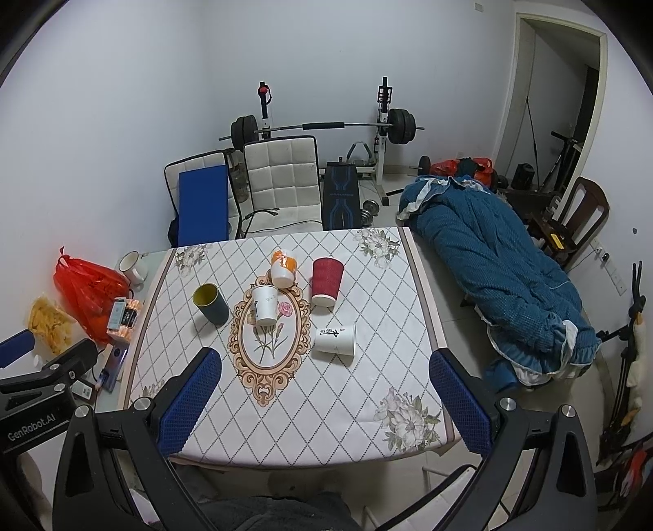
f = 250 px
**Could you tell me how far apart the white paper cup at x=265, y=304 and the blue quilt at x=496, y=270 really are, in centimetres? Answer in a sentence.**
A string stretched from the white paper cup at x=265, y=304 to the blue quilt at x=496, y=270 would measure 119.0 centimetres.

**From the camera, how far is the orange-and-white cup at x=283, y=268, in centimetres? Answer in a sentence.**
The orange-and-white cup at x=283, y=268 has a depth from the camera of 67.7 centimetres.

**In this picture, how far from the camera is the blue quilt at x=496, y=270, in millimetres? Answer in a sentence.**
The range from the camera to the blue quilt at x=496, y=270 is 1128 millimetres.

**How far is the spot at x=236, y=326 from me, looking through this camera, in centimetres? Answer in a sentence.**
The camera sees the spot at x=236, y=326 at a depth of 64.2 centimetres.

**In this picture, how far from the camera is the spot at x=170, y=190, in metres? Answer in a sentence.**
The camera sees the spot at x=170, y=190 at a depth of 1.256 metres.

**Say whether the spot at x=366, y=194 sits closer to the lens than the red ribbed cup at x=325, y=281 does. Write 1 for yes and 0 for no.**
0

